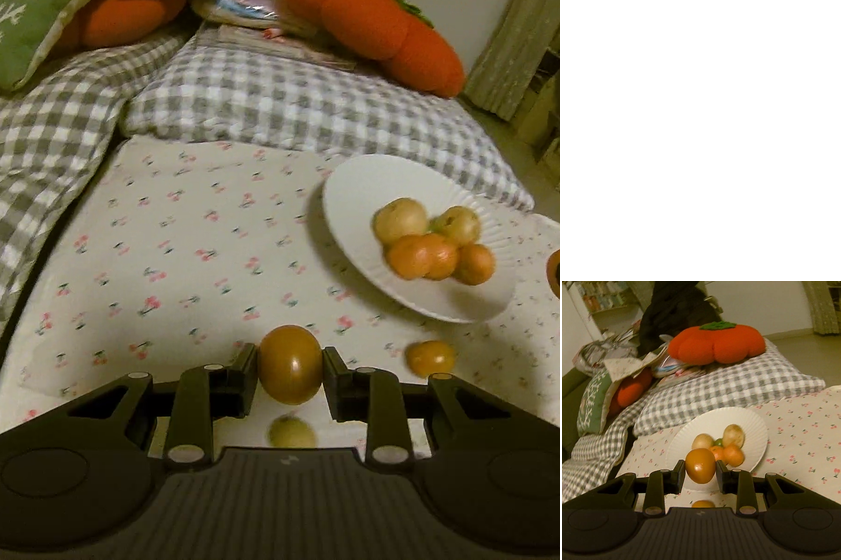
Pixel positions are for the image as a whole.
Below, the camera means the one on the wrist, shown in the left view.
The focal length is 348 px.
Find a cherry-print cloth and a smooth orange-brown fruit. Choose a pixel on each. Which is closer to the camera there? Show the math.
Cherry-print cloth: pixel (188, 253), depth: about 28.0 cm
Smooth orange-brown fruit: pixel (291, 364), depth: about 13.6 cm
Comparison: 13.6 < 28.0
Closer to the camera: smooth orange-brown fruit
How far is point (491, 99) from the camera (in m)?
1.79
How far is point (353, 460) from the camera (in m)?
0.06
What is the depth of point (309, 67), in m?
0.42
